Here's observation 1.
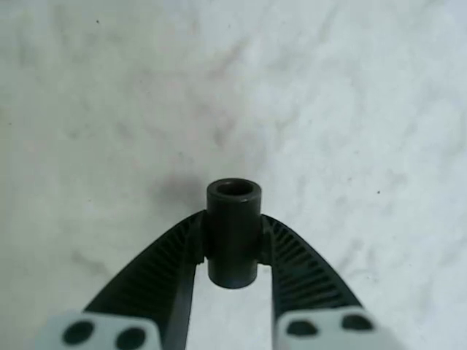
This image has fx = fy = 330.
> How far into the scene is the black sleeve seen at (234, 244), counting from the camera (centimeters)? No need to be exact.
12 cm
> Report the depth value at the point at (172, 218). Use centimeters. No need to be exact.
14 cm
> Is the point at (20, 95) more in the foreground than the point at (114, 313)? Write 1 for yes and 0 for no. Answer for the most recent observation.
0
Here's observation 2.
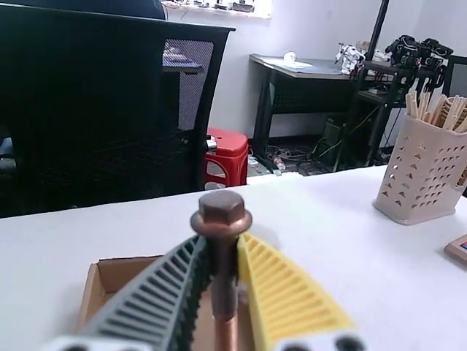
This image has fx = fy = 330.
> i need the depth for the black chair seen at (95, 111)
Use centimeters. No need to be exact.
68 cm
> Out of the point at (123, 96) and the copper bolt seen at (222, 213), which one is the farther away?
the point at (123, 96)
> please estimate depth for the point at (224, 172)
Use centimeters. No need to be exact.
148 cm
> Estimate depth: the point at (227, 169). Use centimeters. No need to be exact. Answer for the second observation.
148 cm
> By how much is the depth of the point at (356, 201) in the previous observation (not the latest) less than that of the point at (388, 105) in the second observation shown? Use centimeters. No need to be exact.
162 cm
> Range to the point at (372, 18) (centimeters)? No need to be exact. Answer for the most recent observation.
235 cm
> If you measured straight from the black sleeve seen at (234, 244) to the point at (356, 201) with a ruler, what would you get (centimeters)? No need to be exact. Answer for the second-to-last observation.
6 cm
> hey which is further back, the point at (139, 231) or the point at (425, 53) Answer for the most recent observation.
the point at (425, 53)
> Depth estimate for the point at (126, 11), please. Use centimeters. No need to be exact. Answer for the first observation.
13 cm
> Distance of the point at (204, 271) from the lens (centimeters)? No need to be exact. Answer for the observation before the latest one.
15 cm
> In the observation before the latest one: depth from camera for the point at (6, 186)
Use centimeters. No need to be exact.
13 cm
